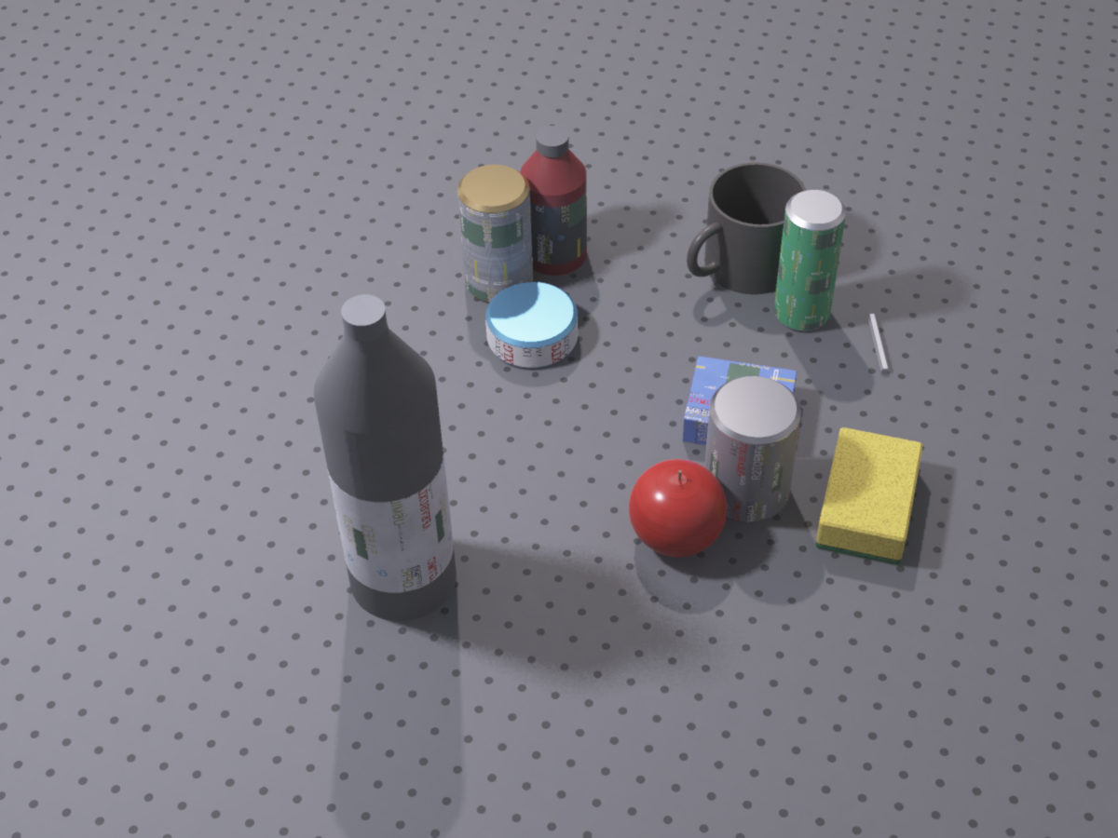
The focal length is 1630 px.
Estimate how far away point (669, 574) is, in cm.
134.1
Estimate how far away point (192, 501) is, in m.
1.400
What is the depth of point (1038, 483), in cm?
139.8
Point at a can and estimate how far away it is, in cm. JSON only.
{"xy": [495, 229], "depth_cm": 147.9}
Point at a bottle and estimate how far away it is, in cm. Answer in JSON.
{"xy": [556, 204], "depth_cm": 151.0}
